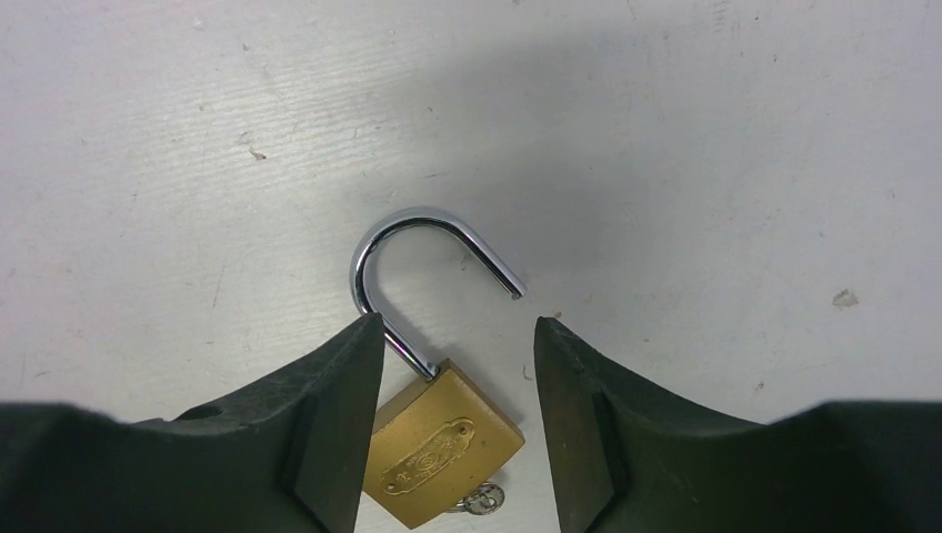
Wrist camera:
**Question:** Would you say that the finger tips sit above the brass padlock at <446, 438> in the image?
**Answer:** yes

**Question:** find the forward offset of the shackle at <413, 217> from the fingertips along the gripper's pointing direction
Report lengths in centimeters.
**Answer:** ~5.1 centimeters

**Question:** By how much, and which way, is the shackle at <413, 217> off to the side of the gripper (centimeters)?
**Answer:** left 1.7 centimeters

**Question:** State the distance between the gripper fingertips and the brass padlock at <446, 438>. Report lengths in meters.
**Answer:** ~0.072 meters

